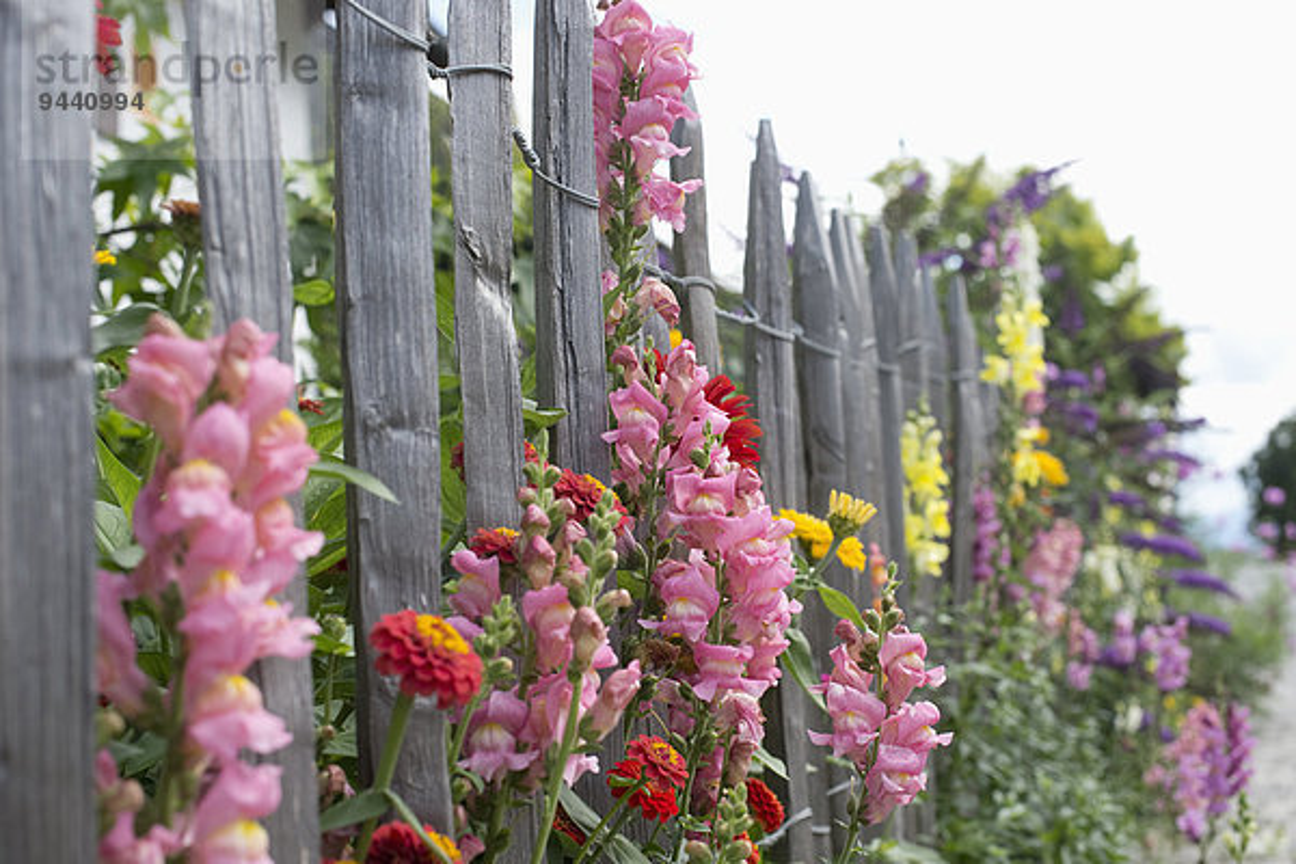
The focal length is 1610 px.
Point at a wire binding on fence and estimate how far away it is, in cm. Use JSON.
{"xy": [746, 314], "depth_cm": 154.3}
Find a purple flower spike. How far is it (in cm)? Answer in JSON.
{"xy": [1199, 582], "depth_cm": 320.7}
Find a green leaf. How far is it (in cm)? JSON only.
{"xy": [353, 476], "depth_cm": 96.8}
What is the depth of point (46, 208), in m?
0.882
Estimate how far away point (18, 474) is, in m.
0.871
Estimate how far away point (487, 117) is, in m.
1.145
